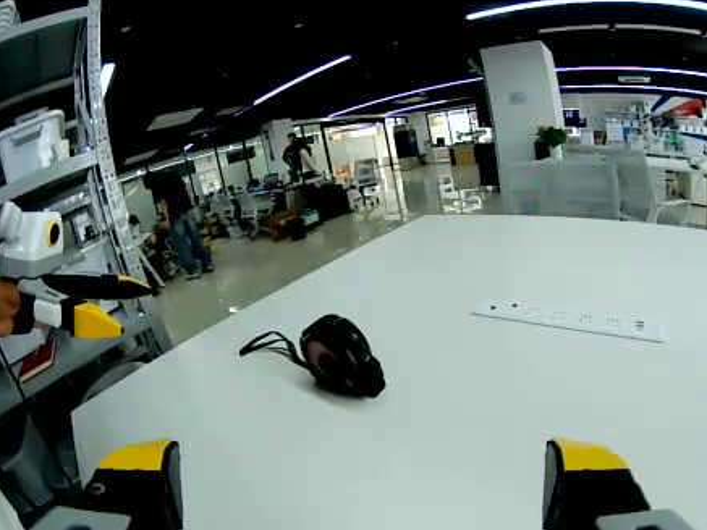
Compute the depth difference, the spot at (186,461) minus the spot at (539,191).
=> -75.8 cm.
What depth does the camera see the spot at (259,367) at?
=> 47.3 cm.
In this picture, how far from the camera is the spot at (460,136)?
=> 520.8 cm.
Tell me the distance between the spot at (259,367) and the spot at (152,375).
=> 22.4 cm.
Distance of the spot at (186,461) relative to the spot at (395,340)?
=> 32.0 cm.
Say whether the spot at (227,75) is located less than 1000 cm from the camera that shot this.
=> Yes.
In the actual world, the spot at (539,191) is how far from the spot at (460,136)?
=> 468.7 cm.
